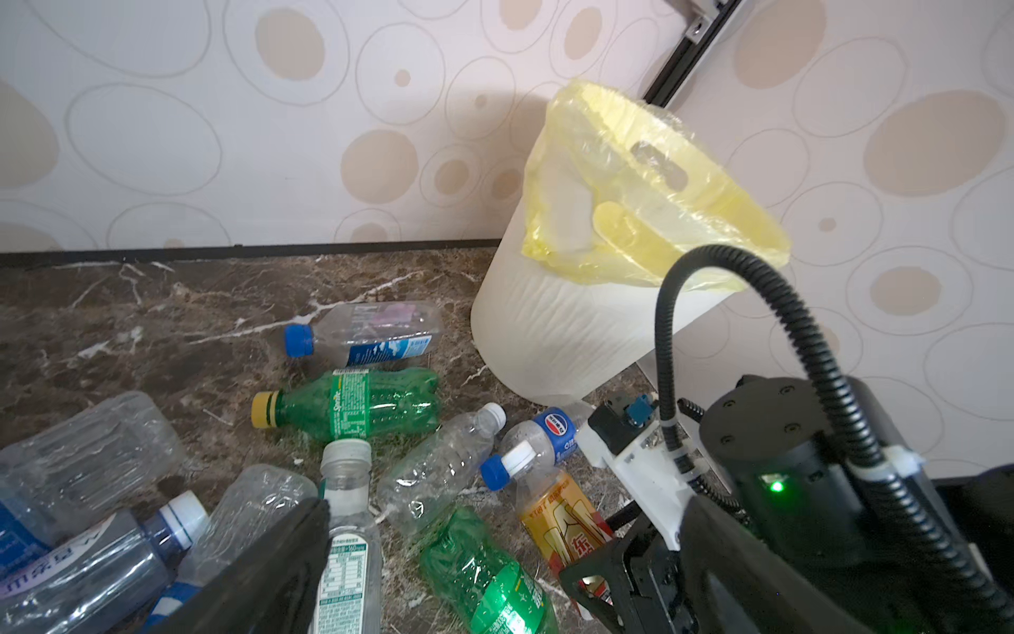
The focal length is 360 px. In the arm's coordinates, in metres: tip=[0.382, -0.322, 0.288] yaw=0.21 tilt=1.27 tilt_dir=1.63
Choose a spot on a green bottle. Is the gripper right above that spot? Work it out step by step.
Green bottle: at (477, 577)
Where the gripper would land: (352, 621)
Error right in the picture ≈ 0.093 m
Error up in the picture ≈ 0.031 m
Picture right, in the arm's axes = (cos(yaw), sin(yaw)) = (cos(0.21), sin(0.21)) = (0.978, 0.208)
Picture up, in the arm's axes = (-sin(yaw), cos(yaw)) = (-0.208, 0.978)
Move = error right × picture right + error up × picture up = 0.093 × (0.978, 0.208) + 0.031 × (-0.208, 0.978) = (0.085, 0.050) m
Target = tip + move = (0.382, -0.322) + (0.085, 0.050) = (0.467, -0.272) m
Distance to move = √(0.085² + 0.050²) = 0.099 m
Lined up (within 0.02 m)? 0.099 ≥ 0.02, so no
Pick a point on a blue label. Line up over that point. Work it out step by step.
Blue label: at (371, 353)
Where the gripper would land: (352, 621)
Error right in the picture ≈ -0.036 m (measured parallel to the ground, though from here the point appears right of the landing spot)
Error up in the picture ≈ 0.211 m
Picture right, in the arm's axes = (cos(yaw), sin(yaw)) = (cos(0.21), sin(0.21)) = (0.978, 0.208)
Picture up, in the arm's axes = (-sin(yaw), cos(yaw)) = (-0.208, 0.978)
Move = error right × picture right + error up × picture up = -0.036 × (0.978, 0.208) + 0.211 × (-0.208, 0.978) = (-0.079, 0.199) m
Target = tip + move = (0.382, -0.322) + (-0.079, 0.199) = (0.303, -0.123) m
Distance to move = √((-0.079)² + 0.199²) = 0.214 m
Already lined up (within 0.02 m)? 0.214 ≥ 0.02, so no
